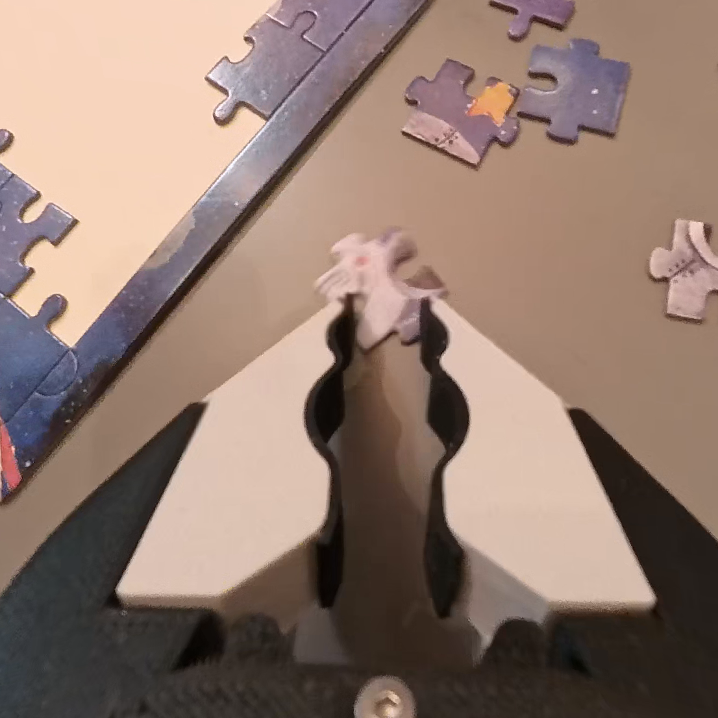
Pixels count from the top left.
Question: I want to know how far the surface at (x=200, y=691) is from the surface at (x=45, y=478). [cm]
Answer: 12.7 centimetres

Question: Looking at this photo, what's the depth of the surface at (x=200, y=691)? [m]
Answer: 0.053 metres

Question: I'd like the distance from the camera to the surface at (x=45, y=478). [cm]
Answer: 15.6 centimetres

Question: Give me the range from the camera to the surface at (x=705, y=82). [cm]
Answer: 16.3 centimetres

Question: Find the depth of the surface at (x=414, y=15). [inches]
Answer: 7.0 inches

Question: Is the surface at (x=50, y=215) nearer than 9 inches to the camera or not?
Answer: Yes

